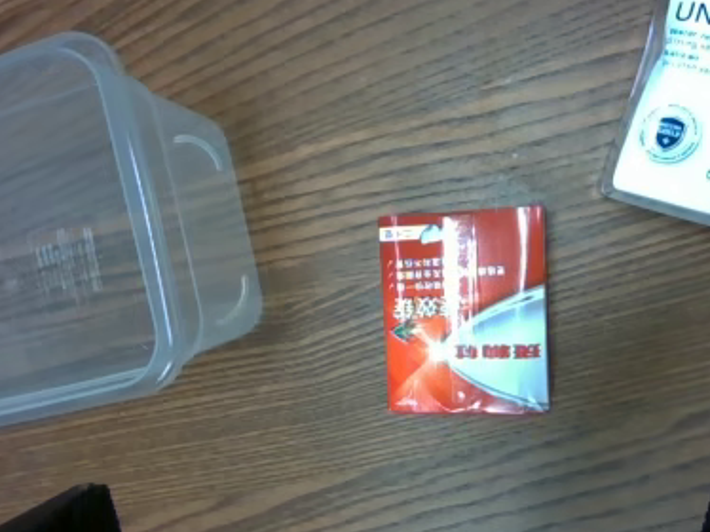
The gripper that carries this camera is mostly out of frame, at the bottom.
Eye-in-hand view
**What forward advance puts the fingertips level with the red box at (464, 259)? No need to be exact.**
Approximately 17 cm

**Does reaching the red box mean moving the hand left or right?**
Right

